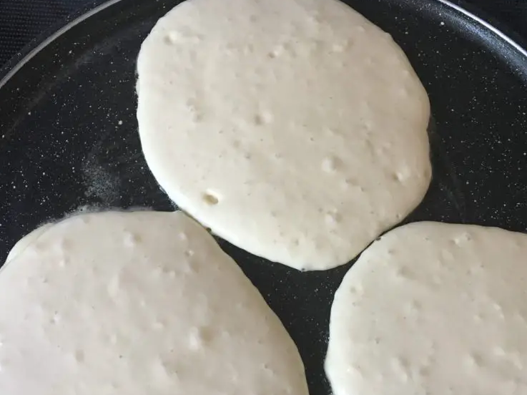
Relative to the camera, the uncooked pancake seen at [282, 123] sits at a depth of 38.4 centimeters.
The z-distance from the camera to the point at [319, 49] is 39.7 centimeters.
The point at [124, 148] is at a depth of 38.4 centimeters.
